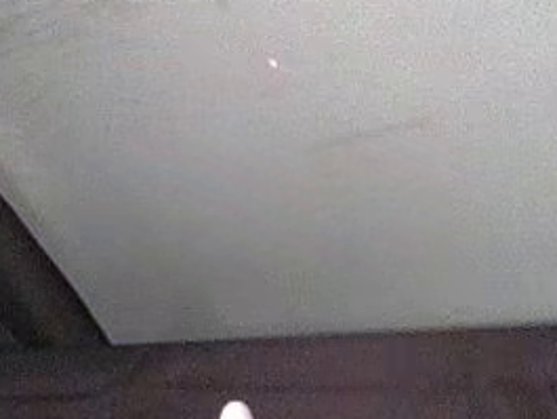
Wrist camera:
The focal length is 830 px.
The camera is separated from pixel (x=232, y=333) by 39.5 in.
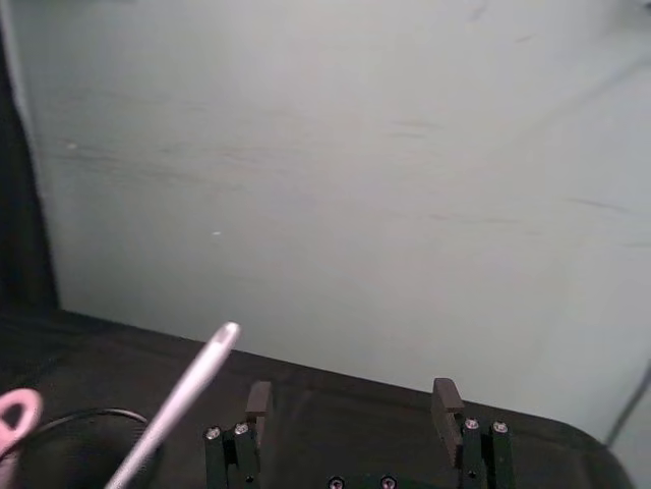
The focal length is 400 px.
The camera is separated from pixel (x=48, y=408) by 15.4 in.
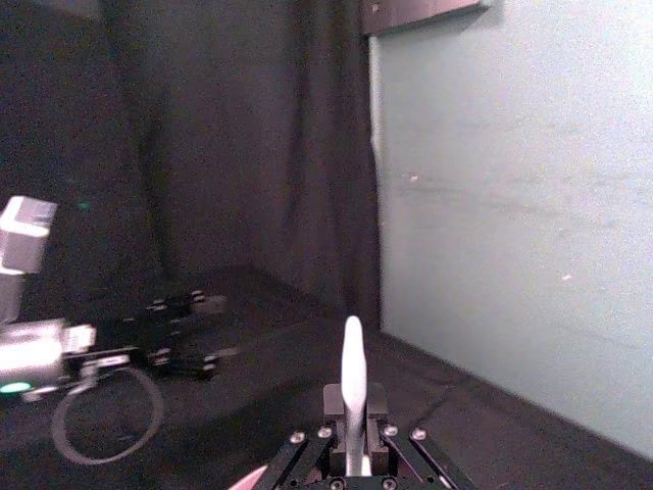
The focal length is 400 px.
The camera is separated from pixel (x=189, y=218) by 33.3 in.
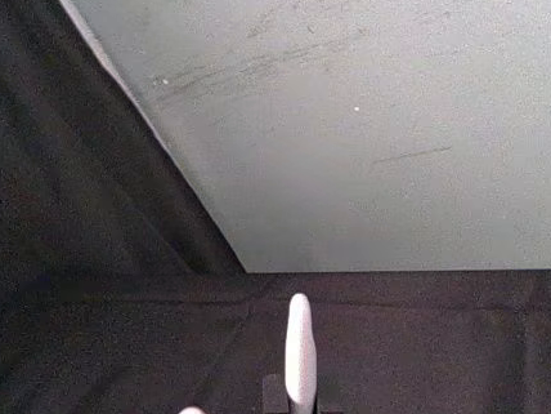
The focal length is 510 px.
The camera is separated from pixel (x=345, y=263) by 37.6 in.
